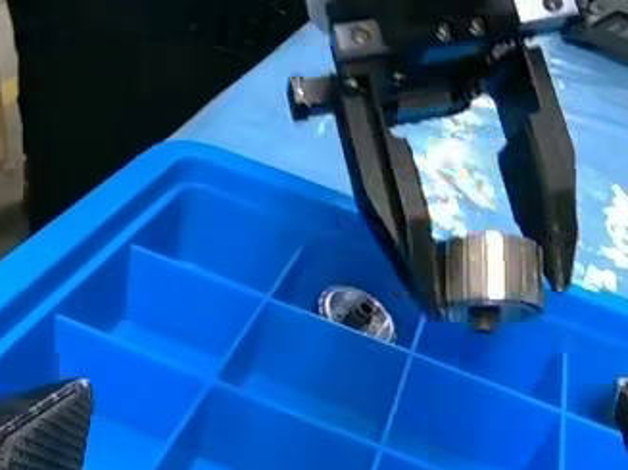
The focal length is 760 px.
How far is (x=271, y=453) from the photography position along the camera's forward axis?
0.735 feet

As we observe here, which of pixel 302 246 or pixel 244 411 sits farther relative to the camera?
pixel 302 246

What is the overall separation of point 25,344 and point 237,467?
0.243 ft

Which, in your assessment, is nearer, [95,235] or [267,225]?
[95,235]

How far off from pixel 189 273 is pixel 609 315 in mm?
157

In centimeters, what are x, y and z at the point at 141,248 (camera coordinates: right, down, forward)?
(-6.2, 0.5, 26.9)

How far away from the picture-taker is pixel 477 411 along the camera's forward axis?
25.5 cm

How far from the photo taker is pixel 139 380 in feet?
0.741

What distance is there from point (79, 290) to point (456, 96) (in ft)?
0.454

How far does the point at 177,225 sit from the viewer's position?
31.2 cm

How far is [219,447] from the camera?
0.226m

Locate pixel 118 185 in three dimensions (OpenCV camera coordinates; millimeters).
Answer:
(-73, -18, 281)

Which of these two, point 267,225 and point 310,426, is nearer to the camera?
point 310,426

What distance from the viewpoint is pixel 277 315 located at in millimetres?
262

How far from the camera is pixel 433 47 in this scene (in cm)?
23.5

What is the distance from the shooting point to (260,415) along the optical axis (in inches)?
8.69

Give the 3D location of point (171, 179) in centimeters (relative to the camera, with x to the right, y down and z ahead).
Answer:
(-5.7, -2.2, 30.5)

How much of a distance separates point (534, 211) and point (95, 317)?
148 mm

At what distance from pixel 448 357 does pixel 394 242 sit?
0.091 metres

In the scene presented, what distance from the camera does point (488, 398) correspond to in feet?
0.831

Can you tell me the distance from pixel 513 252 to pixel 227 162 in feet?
0.445
